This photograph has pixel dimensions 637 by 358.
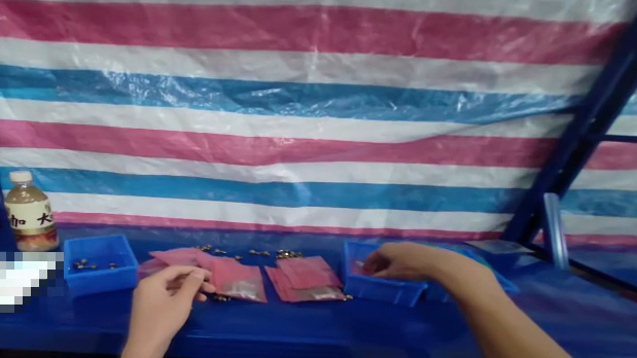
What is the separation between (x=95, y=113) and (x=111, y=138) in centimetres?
6.4

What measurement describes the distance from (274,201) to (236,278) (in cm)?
32.1

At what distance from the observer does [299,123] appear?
0.663 m

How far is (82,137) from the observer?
577 mm

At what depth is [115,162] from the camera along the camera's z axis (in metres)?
0.604

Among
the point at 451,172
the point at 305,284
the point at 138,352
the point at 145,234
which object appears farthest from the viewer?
the point at 451,172

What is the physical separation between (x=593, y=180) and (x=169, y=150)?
2.872 feet

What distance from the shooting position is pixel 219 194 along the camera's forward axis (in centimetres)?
69.7

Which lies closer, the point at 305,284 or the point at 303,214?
the point at 305,284

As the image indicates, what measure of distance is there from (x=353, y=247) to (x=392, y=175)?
0.249 m

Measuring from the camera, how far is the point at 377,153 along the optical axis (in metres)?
0.751

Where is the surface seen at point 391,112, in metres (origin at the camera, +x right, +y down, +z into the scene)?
(0.117, -0.153, 0.709)

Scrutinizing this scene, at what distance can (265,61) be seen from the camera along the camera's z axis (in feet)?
2.043

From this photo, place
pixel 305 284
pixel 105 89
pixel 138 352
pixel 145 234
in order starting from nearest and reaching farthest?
1. pixel 138 352
2. pixel 305 284
3. pixel 105 89
4. pixel 145 234

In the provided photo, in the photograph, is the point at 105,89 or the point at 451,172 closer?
the point at 105,89

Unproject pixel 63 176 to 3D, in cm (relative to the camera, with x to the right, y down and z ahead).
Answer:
(-53.7, -2.2, 58.7)

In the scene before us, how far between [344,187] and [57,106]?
61.4 centimetres

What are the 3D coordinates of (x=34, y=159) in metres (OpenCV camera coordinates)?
(-0.586, -0.072, 0.562)

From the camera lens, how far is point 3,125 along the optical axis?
0.529 m

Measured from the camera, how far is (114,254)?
460mm

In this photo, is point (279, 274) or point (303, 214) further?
point (303, 214)

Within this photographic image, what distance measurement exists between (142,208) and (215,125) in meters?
0.284

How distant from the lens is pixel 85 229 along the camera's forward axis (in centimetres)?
61.9
